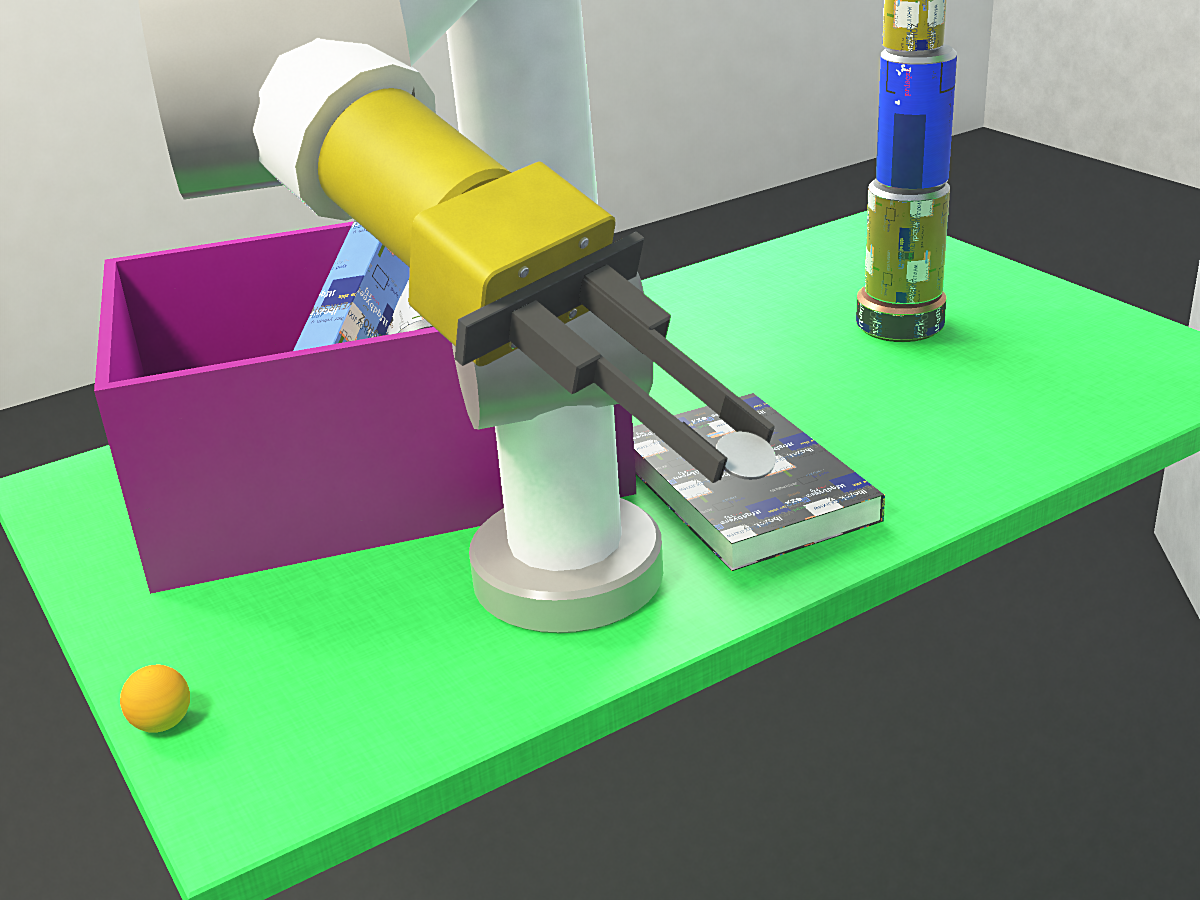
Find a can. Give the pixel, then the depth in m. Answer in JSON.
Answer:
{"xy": [915, 120], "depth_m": 1.210}

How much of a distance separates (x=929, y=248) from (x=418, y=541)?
1.820ft

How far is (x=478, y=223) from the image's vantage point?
569 mm

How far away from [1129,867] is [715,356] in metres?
1.035

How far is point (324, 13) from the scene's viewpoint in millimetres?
624

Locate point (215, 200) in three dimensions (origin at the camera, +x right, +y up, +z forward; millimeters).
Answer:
(-936, 608, 3331)

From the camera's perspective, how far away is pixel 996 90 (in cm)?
458.6

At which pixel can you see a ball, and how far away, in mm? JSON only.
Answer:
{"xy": [155, 698], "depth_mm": 857}

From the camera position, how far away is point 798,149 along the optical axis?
4275mm

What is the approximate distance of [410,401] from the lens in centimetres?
100.4

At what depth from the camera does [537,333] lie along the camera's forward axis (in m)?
0.556

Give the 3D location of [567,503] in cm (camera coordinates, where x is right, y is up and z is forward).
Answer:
(-2.2, -3.6, 92.4)

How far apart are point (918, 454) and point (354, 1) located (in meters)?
0.658

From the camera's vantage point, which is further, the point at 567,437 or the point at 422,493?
the point at 422,493

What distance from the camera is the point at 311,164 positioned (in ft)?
2.037

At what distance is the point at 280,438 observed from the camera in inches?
38.92

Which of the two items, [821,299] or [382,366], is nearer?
[382,366]

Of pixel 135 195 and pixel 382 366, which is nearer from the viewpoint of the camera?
pixel 382 366

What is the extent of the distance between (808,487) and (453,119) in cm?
275.4
